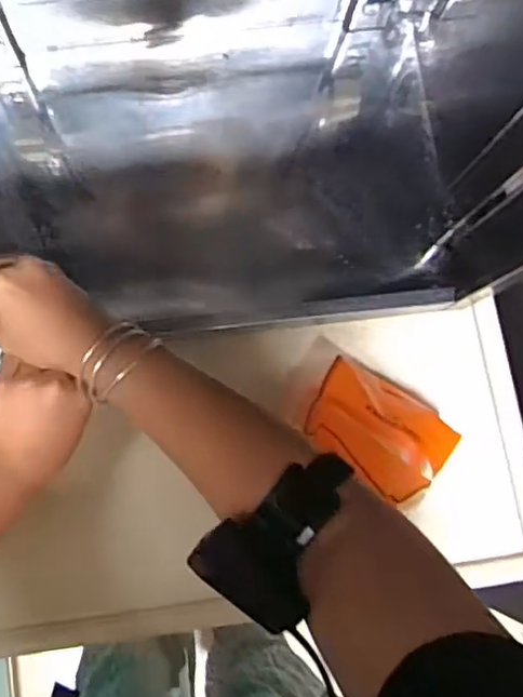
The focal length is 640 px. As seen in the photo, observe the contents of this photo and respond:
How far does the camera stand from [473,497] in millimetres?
584

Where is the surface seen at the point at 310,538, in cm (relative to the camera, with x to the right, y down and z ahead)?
(2.6, 10.9, 37.4)

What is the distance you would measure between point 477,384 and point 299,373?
6.18 inches

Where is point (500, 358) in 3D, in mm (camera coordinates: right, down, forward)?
(201, 8, 572)

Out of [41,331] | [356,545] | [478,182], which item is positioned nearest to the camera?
[356,545]

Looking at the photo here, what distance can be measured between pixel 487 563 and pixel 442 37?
0.475m

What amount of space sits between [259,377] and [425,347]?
0.160 metres

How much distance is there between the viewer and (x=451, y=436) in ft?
1.668

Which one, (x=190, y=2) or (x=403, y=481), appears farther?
(x=190, y=2)

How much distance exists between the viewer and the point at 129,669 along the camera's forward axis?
88.9cm

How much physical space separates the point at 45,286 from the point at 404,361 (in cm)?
34.9

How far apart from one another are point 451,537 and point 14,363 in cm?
41.1

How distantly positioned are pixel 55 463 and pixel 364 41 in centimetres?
47.5

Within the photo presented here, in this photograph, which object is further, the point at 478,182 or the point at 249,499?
the point at 478,182

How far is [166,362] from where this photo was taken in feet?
1.389

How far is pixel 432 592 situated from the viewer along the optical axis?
0.356m

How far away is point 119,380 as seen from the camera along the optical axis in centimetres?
41.8

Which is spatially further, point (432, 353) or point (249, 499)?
point (432, 353)

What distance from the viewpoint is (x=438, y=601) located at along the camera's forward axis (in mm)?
353

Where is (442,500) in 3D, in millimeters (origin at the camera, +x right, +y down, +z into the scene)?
(161, 138, 605)

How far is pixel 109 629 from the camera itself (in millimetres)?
492

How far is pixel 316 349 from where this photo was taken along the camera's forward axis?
1.827ft

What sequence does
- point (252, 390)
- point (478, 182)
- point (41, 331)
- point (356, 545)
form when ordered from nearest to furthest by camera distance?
point (356, 545)
point (41, 331)
point (478, 182)
point (252, 390)
